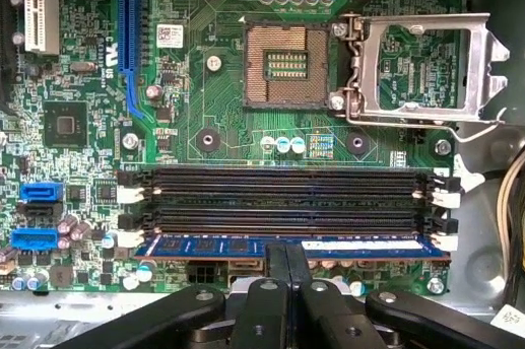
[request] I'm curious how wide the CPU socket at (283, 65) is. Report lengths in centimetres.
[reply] 4.0 cm.
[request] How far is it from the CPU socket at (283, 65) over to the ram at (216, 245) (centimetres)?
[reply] 9.2 cm.
